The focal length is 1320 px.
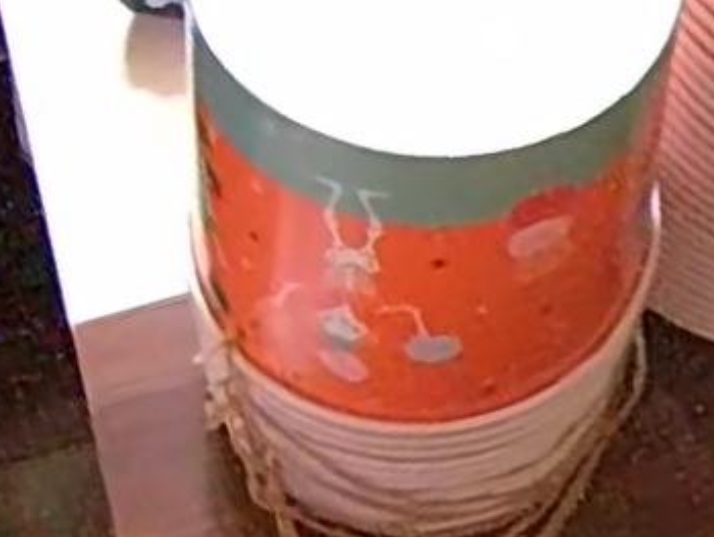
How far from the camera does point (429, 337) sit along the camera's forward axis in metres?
0.383

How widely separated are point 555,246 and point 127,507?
0.240m

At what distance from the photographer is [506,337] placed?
386mm

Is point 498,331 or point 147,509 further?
point 147,509

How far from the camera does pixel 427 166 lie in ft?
1.040

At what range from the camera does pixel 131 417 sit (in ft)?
1.770

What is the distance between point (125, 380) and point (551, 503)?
17.8 cm

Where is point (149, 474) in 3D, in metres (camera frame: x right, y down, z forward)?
(-0.081, 0.080, 0.525)

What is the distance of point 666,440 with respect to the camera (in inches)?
20.67

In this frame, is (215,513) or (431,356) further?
(215,513)

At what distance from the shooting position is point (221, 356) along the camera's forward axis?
435 mm

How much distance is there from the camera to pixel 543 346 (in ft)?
1.315

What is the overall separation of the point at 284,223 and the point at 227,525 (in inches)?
7.46

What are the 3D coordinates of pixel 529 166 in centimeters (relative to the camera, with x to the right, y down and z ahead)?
(4.2, -2.5, 32.1)

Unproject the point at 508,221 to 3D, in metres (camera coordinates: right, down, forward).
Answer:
(0.039, -0.012, 0.338)

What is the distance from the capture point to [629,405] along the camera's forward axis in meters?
0.525

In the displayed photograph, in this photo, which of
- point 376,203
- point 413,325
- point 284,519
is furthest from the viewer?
point 284,519

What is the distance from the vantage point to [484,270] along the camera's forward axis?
35.4cm

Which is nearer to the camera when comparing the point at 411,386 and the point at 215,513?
the point at 411,386

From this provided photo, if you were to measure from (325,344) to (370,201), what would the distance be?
78mm

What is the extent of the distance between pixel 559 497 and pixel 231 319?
160 millimetres

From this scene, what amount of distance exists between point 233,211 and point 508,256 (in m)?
0.080

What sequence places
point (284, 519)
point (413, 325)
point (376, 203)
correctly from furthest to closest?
point (284, 519) → point (413, 325) → point (376, 203)
